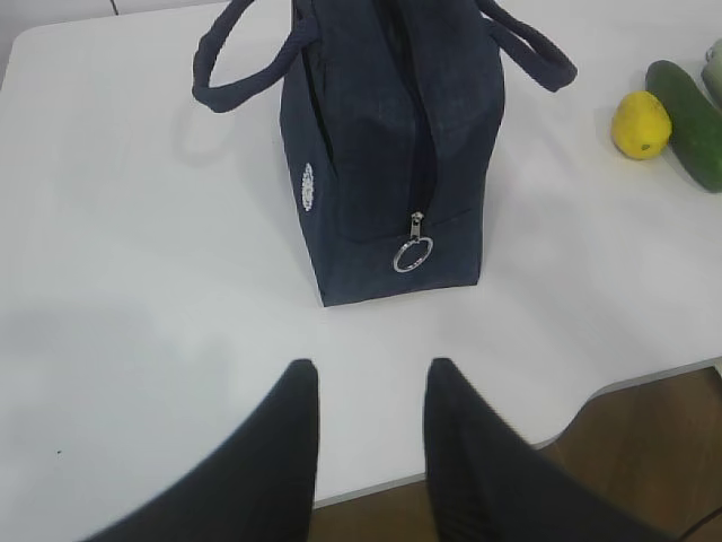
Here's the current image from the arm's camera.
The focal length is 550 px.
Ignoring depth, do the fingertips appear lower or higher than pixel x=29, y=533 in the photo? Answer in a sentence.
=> The fingertips are higher in the photo.
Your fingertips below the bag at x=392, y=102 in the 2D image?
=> Yes.
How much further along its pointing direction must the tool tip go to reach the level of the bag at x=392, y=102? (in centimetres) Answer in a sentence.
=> Looking down the gripper's axis, the fingertips are behind the bag at x=392, y=102 by 20.6 cm.
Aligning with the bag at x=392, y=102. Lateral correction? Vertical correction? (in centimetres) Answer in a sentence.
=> To aim the arm at the bag at x=392, y=102, jog it 1.2 cm right and 4.4 cm up.
